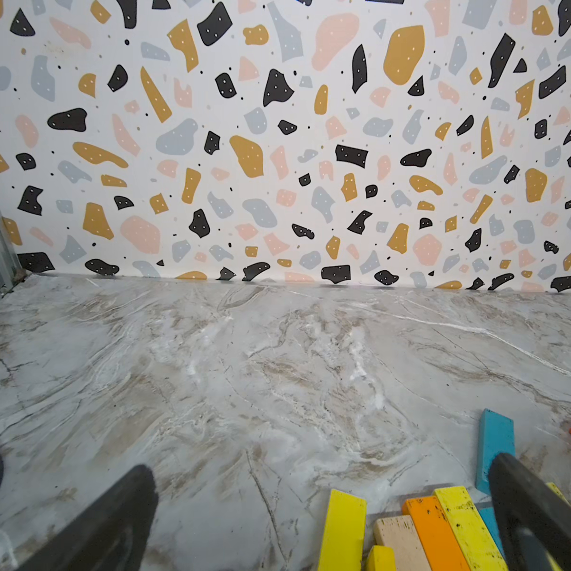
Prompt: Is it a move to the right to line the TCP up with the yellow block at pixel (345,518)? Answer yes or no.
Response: Yes

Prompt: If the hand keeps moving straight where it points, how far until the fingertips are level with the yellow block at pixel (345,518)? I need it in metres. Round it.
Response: 0.09

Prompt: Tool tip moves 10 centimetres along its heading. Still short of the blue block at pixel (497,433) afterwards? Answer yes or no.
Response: Yes

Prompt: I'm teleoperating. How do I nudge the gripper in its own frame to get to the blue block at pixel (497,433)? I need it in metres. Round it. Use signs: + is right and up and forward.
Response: (+0.19, -0.18, +0.17)

